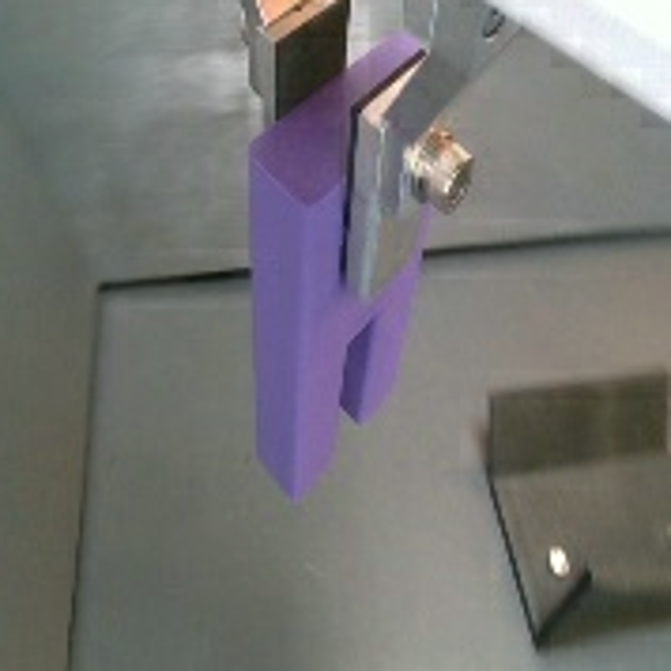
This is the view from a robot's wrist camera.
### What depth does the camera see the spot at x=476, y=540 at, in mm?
356 mm

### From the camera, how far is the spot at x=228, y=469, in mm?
364 mm

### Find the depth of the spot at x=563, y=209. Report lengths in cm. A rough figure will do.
47 cm

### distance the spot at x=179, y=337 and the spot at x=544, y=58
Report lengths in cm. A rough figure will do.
32 cm

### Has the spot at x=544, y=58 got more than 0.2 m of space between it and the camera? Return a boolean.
true

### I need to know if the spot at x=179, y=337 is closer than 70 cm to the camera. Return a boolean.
true

